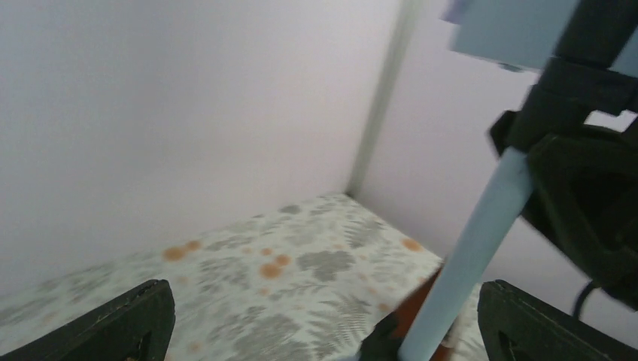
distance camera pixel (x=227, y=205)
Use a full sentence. The camera is separated from pixel (x=227, y=205) by 68.4 cm.
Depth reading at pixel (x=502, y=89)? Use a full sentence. The distance from the camera to pixel (x=502, y=89) is 68.0 cm.
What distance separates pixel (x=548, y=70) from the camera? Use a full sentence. The distance between the lens and pixel (x=548, y=70) is 13.8 cm.
